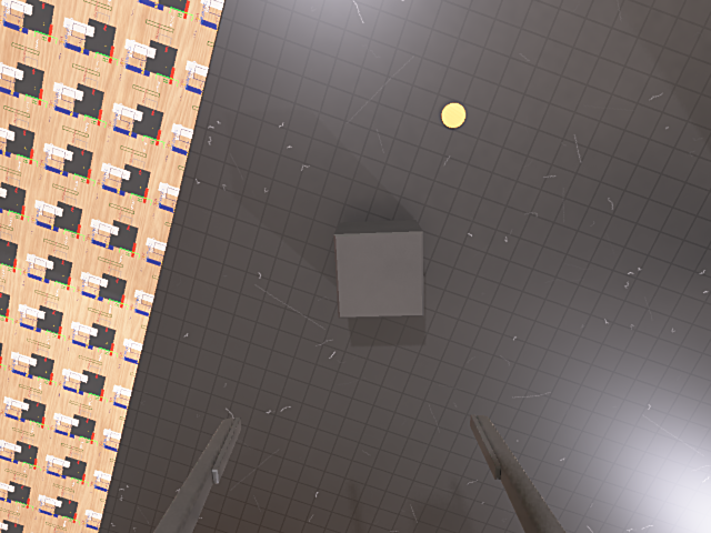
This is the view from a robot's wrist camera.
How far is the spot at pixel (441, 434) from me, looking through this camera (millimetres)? 410
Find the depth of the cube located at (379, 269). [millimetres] 313
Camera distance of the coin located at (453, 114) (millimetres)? 343
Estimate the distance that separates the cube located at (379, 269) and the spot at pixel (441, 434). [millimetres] 191
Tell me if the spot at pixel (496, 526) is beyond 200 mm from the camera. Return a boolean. True
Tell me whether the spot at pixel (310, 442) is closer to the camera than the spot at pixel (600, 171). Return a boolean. False
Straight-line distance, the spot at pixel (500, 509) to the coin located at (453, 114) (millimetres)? 363
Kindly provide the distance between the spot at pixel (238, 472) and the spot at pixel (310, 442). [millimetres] 79
